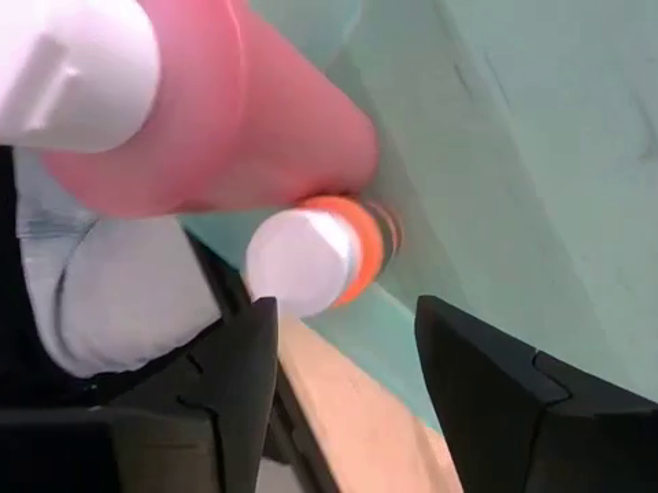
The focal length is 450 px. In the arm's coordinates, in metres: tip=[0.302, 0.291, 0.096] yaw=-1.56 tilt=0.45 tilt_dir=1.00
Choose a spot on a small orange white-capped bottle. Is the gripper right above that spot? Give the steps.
Small orange white-capped bottle: at (331, 254)
Spot straight below the gripper: (420, 261)
Offset right in the image ≈ -0.006 m
Offset up in the image ≈ 0.016 m
Image right, in the arm's axes = (cos(yaw), sin(yaw)) = (cos(-1.56), sin(-1.56)) = (0.011, -1.000)
Image up, in the arm's axes = (-sin(yaw), cos(yaw)) = (1.000, 0.011)
Move = offset right × image right + offset up × image up = -0.006 × (0.011, -1.000) + 0.016 × (1.000, 0.011) = (0.016, 0.006) m
New position = tip + move = (0.302, 0.291) + (0.016, 0.006) = (0.318, 0.297) m
Distance to move = √(0.016² + 0.006²) = 0.017 m
Lined up (within 0.02 m)? 0.017 < 0.02, so yes
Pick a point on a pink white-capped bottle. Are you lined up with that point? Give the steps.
Pink white-capped bottle: at (222, 125)
Spot straight below the gripper: (420, 261)
Offset right in the image ≈ -0.014 m
Offset up in the image ≈ 0.042 m
Image right, in the arm's axes = (cos(yaw), sin(yaw)) = (cos(-1.56), sin(-1.56)) = (0.011, -1.000)
Image up, in the arm's axes = (-sin(yaw), cos(yaw)) = (1.000, 0.011)
Move = offset right × image right + offset up × image up = -0.014 × (0.011, -1.000) + 0.042 × (1.000, 0.011) = (0.042, 0.014) m
New position = tip + move = (0.302, 0.291) + (0.042, 0.014) = (0.344, 0.305) m
Distance to move = √(0.042² + 0.014²) = 0.044 m
Lined up (within 0.02 m)? 0.044 ≥ 0.02, so no
